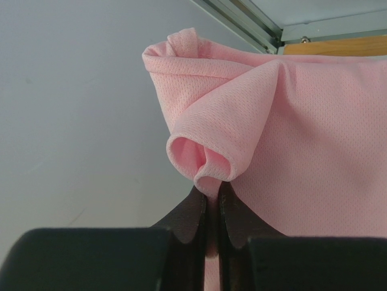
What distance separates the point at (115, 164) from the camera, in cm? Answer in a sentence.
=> From where the picture was taken, the point at (115, 164) is about 28 cm away.
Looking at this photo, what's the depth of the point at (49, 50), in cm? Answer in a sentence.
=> The distance from the camera to the point at (49, 50) is 22 cm.
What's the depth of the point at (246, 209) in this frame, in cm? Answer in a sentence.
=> The point at (246, 209) has a depth from the camera of 9 cm.
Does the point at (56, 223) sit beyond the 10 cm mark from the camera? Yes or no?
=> Yes.
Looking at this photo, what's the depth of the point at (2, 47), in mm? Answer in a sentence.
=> In this image, the depth of the point at (2, 47) is roughly 206 mm.
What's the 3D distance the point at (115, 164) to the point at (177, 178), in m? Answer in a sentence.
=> The 3D distance between the point at (115, 164) and the point at (177, 178) comes to 0.08 m.
